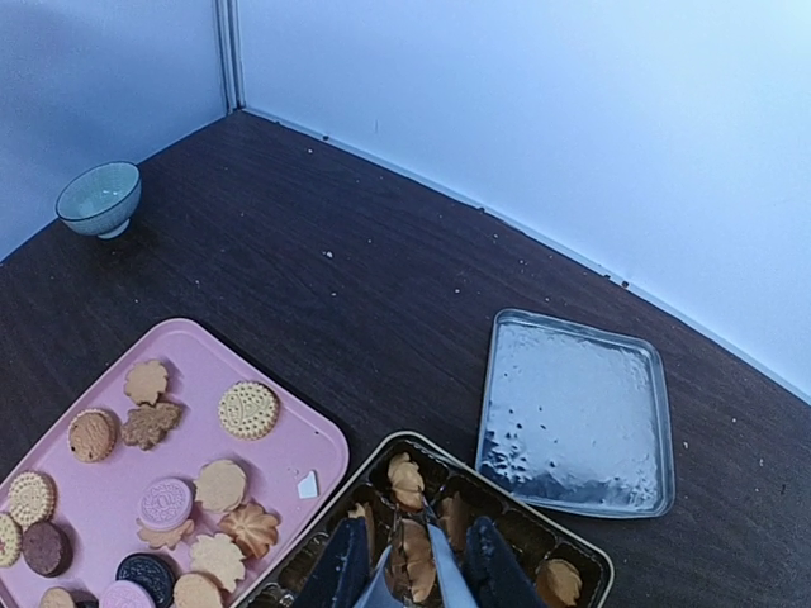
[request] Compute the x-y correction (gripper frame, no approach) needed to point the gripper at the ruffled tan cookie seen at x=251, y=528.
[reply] 11.2 cm left / 15.7 cm down
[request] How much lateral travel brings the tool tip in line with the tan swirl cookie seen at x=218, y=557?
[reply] 13.1 cm left
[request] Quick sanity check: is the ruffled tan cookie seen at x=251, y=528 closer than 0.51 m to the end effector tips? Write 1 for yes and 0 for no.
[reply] 1
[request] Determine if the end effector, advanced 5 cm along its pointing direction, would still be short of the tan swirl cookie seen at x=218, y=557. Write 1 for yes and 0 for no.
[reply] 1
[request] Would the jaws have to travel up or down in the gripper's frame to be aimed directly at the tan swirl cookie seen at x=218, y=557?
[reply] down
